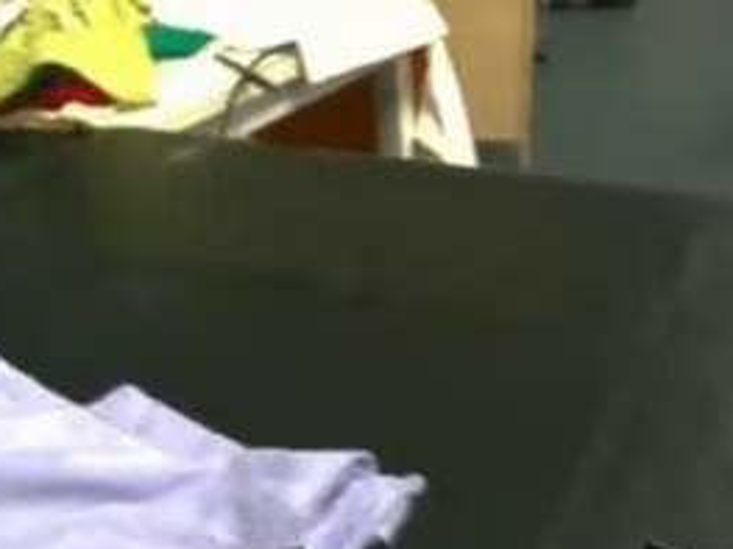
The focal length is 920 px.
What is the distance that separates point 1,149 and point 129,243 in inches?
10.53

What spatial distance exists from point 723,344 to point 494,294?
122mm

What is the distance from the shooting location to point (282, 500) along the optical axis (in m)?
0.306

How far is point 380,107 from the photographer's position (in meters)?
1.304

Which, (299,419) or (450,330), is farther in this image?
(450,330)

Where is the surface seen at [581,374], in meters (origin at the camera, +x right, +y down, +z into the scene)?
(0.099, 0.046, 0.411)

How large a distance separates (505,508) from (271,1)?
104.3 centimetres

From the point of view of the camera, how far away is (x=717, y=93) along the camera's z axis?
134.19 inches

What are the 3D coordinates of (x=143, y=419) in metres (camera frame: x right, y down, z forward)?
(-0.088, 0.059, 0.371)

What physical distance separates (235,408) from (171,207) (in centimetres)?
25.9

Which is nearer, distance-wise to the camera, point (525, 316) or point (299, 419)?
point (299, 419)

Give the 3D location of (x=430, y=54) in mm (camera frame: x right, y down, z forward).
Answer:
(91, -299, 1280)

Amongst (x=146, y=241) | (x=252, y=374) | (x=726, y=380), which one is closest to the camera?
(x=726, y=380)

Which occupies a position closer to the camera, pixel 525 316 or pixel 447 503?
pixel 447 503

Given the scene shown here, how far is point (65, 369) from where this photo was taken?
46.5 centimetres

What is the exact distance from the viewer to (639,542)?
0.313 metres

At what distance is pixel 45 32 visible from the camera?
84.9 centimetres

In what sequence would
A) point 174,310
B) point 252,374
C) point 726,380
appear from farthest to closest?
point 174,310
point 252,374
point 726,380

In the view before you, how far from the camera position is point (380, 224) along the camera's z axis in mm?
580

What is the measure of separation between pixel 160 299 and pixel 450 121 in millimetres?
858

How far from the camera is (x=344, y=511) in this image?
0.995 feet

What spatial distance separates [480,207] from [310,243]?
11.3 cm

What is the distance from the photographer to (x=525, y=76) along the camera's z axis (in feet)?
8.964
